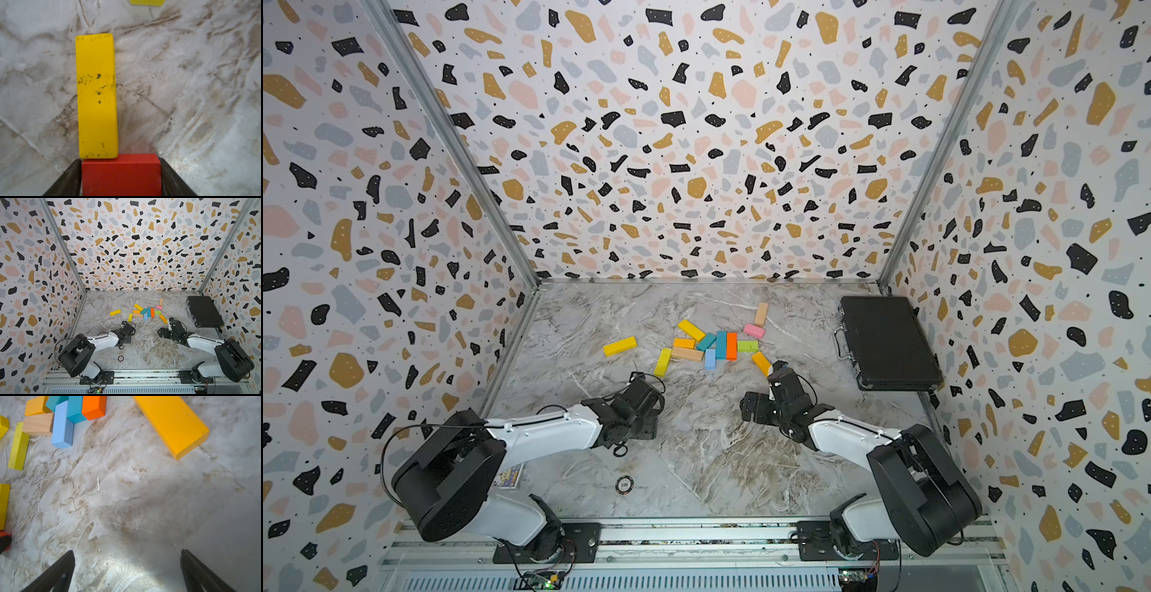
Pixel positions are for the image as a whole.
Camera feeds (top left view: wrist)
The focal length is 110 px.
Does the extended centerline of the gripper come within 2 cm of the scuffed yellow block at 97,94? no
